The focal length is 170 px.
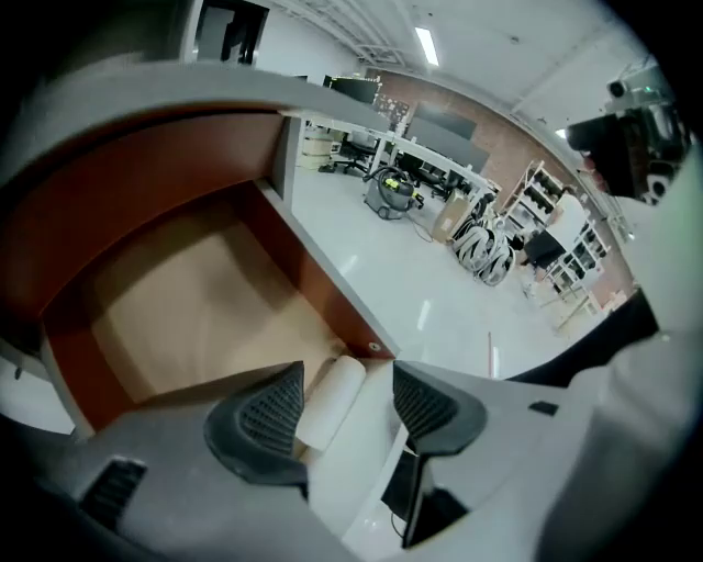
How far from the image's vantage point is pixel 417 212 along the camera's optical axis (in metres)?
2.065

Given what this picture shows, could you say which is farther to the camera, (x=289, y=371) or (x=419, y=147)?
(x=419, y=147)

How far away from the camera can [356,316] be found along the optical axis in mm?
149

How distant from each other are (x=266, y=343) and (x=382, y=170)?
1.808 meters

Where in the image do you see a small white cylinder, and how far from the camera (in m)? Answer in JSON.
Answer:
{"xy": [331, 397], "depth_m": 0.135}

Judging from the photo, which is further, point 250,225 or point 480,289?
point 480,289

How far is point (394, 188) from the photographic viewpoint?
4.633 ft

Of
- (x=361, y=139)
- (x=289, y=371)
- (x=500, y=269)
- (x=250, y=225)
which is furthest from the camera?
(x=361, y=139)

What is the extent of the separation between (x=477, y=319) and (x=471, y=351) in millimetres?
319

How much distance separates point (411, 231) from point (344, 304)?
1.732 m

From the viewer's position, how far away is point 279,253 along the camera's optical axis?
0.494 feet

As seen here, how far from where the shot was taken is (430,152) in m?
1.292

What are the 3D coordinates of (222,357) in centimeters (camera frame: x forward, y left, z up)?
(11.3, 11.0, -6.6)

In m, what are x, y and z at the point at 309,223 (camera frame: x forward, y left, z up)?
(1.272, 0.339, 0.465)

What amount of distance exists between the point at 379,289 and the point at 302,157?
92.17 inches

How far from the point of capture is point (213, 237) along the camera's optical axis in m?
0.135

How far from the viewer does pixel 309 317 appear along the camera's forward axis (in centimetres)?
16.7

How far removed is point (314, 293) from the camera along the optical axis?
0.158m
